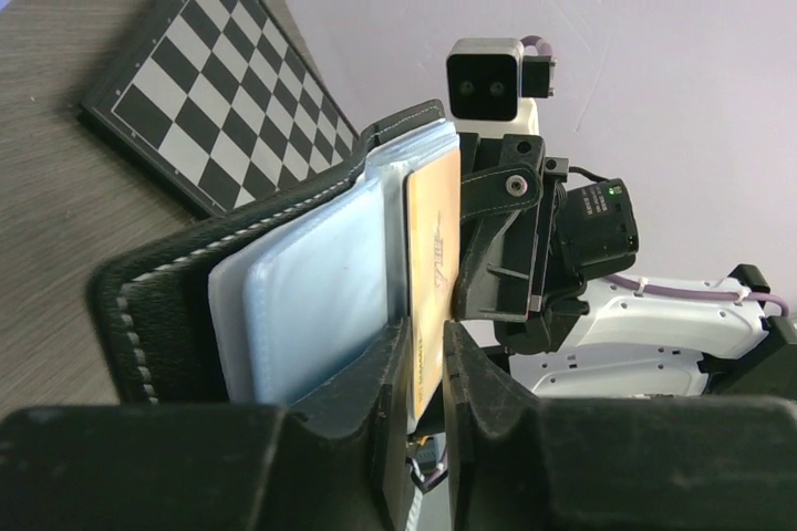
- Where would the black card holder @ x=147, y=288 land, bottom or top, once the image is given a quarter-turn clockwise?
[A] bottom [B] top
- [B] top
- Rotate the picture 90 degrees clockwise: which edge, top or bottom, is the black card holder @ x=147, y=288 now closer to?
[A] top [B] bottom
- [A] top
